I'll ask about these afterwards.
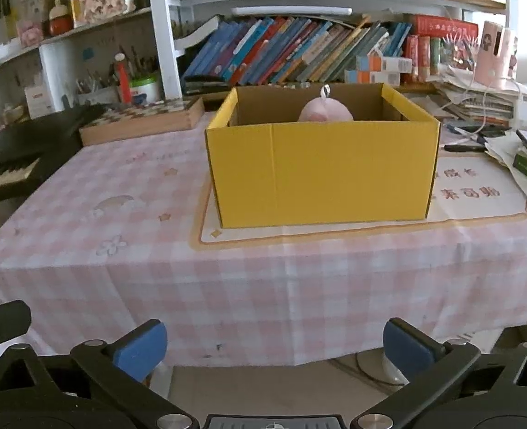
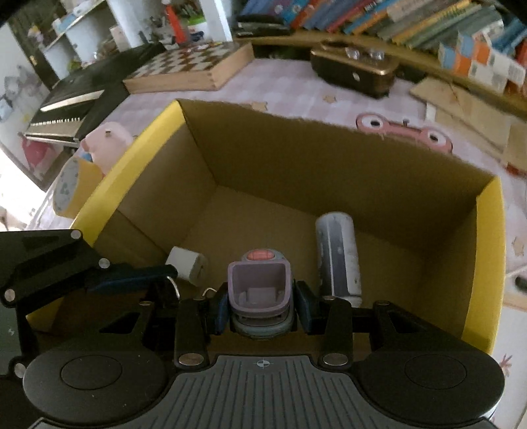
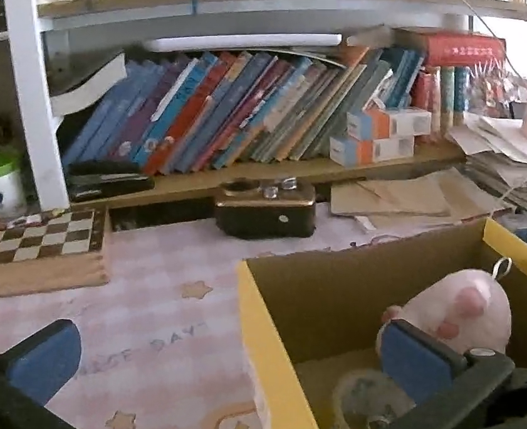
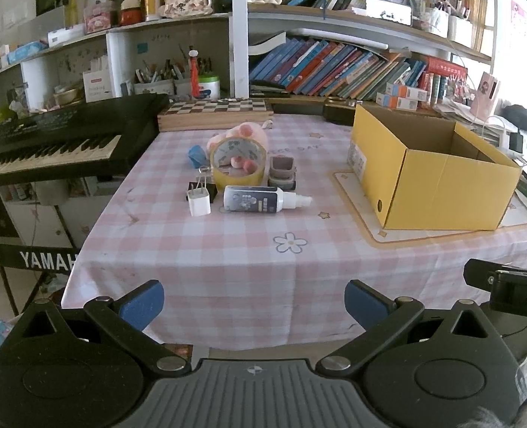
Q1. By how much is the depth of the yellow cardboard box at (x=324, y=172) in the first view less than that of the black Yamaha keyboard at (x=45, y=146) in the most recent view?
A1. 0.241 meters

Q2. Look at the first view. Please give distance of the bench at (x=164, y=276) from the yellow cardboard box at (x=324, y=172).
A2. 0.200 meters

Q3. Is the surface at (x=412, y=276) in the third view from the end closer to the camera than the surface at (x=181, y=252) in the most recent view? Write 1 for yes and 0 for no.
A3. 1

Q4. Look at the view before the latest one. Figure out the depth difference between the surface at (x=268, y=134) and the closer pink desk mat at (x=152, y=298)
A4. 0.265 meters

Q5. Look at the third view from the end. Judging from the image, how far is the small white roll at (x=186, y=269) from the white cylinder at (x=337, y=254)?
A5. 0.125 meters

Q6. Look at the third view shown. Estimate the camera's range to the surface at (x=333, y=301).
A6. 0.384 meters

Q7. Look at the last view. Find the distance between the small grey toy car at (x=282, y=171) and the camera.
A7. 0.428 meters

